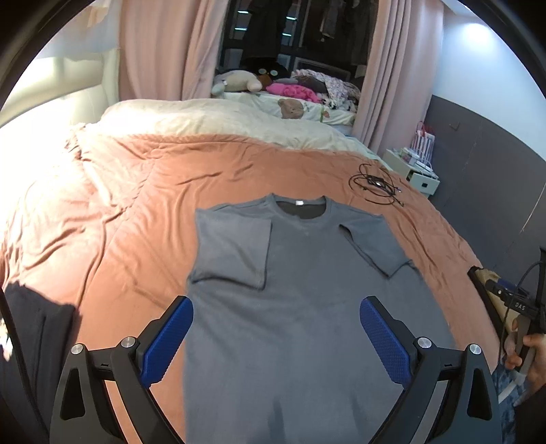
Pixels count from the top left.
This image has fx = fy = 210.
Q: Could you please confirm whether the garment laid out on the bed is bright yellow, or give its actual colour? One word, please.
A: Grey
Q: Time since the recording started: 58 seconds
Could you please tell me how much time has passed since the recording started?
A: 58 seconds have passed since the recording started.
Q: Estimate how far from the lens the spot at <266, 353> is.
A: Close to 0.286 metres.
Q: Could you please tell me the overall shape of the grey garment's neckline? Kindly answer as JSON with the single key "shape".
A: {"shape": "curved"}
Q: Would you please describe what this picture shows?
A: A grey garment with its sleeves folded in lies on a peach-coloured bedspread, with gripper fingers at the bottom of the view and a pile of soft items near the window.
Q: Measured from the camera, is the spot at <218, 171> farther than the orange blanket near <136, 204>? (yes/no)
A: Yes
